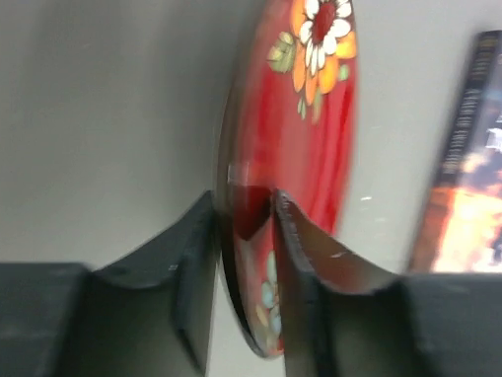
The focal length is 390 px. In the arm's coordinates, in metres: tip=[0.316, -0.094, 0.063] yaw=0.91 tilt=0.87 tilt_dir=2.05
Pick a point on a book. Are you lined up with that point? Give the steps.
Book: pixel (488, 211)
Spot straight below the gripper: (201, 179)
Error right in the image ≈ 0.206 m
Error up in the image ≈ -0.036 m
Image right, in the arm's axes = (cos(yaw), sin(yaw)) = (cos(0.91), sin(0.91)) = (0.614, 0.790)
Image up, in the arm's axes = (-sin(yaw), cos(yaw)) = (-0.790, 0.614)
Move = error right * image right + error up * image up = 0.206 * (0.614, 0.790) + (-0.036) * (-0.790, 0.614) = (0.155, 0.141) m
Target = tip + move = (0.316, -0.094) + (0.155, 0.141) = (0.471, 0.047) m
Distance to move = sqrt(0.155^2 + 0.141^2) = 0.210 m
Lined up (within 0.02 m)? 0.210 >= 0.02, so no
